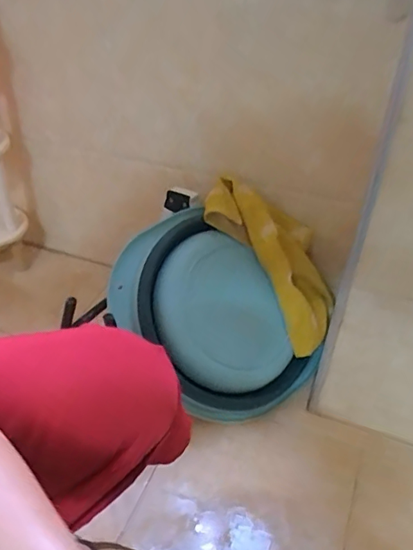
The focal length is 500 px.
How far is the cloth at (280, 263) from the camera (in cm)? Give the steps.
Edges: (219, 177), (325, 337)
True size ≈ 33.2 cm
Size in the image = √((325 − 219)² + (337 − 177)²) = 192 px
Depth = focal length × true size / size in the image = 500 × 33.2 / 192 = 86.5 cm
